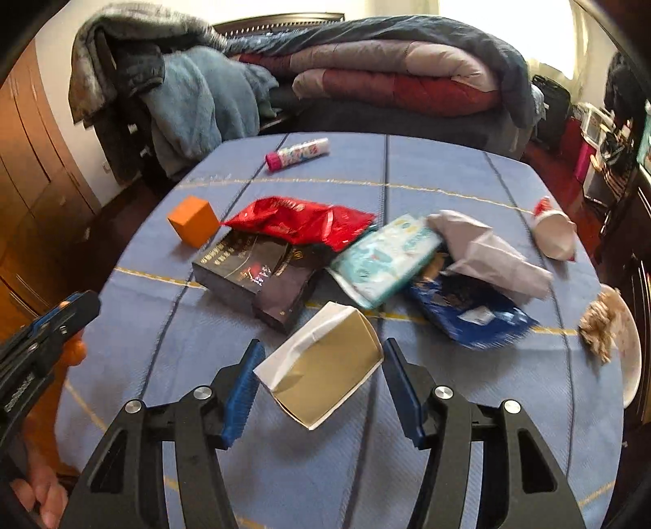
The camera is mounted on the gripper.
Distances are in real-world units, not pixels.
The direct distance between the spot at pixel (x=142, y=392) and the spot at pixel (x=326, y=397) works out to 15 cm.
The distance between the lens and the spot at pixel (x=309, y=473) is 11 cm.
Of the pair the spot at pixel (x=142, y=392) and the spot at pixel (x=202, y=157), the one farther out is the spot at pixel (x=202, y=157).
